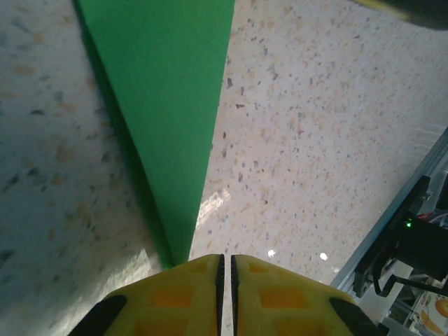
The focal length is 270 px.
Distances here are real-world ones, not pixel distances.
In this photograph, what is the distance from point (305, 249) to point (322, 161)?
0.224 feet

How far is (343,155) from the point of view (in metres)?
0.179

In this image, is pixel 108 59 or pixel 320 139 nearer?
pixel 108 59

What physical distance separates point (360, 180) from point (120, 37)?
0.210m

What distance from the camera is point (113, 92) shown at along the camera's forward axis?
6.8 cm

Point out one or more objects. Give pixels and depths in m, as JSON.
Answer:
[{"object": "paper", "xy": [176, 105], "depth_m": 0.078}]

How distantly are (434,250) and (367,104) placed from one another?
257 mm

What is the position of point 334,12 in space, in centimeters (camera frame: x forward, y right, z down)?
(11.9, 4.9, -6.8)

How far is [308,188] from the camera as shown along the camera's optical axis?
0.161 m

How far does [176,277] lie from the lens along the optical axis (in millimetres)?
72

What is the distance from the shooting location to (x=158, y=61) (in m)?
0.071

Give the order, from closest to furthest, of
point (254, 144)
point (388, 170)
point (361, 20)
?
point (254, 144) < point (361, 20) < point (388, 170)

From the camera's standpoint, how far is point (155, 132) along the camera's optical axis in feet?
0.253

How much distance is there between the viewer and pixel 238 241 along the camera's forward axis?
0.426 ft

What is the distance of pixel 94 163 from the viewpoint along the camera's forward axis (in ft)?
0.234

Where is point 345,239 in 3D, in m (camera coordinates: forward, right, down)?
(0.249, 0.112, 0.066)

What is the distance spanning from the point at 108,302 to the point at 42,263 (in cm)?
2.5

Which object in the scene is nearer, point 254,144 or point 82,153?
point 82,153
